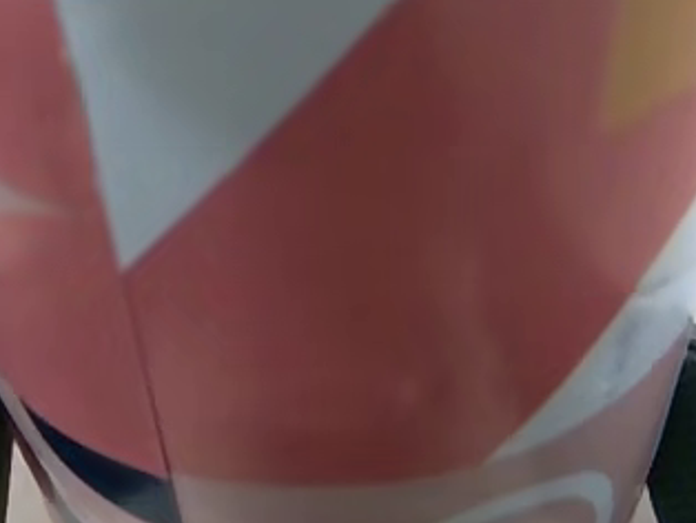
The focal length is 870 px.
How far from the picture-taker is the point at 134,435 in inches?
2.26

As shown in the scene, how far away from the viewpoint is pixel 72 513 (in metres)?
0.069

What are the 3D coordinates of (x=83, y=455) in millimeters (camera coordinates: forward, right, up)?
(62, -20, -14)

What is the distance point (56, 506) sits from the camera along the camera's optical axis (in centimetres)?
7.2

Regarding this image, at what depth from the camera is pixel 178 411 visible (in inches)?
2.17

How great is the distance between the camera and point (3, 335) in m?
0.060

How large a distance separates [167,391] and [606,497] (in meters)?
0.039

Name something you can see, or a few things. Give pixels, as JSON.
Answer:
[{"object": "tube", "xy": [340, 165]}]

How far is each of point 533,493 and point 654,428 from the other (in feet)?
0.057

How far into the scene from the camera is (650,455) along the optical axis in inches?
3.16

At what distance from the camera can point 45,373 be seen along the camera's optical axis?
2.31 inches

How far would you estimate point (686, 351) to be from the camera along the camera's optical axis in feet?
0.268

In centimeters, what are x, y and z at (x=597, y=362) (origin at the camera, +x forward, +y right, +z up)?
(6.1, 1.7, -0.7)
